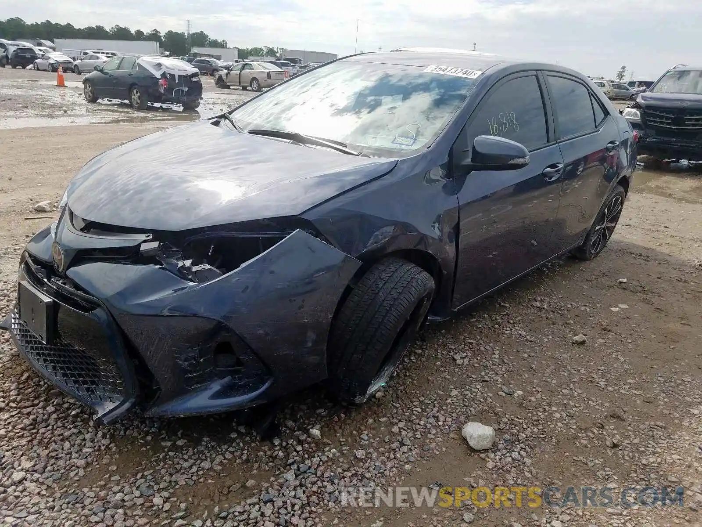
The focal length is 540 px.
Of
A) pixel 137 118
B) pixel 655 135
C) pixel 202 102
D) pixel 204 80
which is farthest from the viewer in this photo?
pixel 204 80

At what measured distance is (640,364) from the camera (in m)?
3.18

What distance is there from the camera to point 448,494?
6.84 feet

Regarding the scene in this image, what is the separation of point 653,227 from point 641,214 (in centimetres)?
64

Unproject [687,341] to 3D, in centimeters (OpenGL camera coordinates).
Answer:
(219, -51, -349)

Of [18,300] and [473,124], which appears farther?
[473,124]

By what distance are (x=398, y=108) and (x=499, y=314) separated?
157 cm

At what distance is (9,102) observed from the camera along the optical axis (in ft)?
48.3

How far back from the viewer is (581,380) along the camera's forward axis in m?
2.96

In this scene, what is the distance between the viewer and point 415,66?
327 centimetres

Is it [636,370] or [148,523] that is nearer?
[148,523]

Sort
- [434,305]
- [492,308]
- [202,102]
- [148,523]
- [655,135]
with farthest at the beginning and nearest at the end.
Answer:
[202,102] → [655,135] → [492,308] → [434,305] → [148,523]

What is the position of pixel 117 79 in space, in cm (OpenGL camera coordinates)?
(-654, 514, -1502)

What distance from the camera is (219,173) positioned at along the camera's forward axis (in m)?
2.34

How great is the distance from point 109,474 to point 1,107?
14.7 meters

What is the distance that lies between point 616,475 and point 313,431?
1.29 meters

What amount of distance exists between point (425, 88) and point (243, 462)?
2164mm

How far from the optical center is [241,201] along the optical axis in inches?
82.0

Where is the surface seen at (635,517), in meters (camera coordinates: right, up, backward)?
(1.09, -0.98, -2.07)

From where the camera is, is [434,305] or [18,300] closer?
[18,300]

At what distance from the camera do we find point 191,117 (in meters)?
13.8

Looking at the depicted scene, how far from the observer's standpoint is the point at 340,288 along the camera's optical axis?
208cm

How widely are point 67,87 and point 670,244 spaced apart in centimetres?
2310
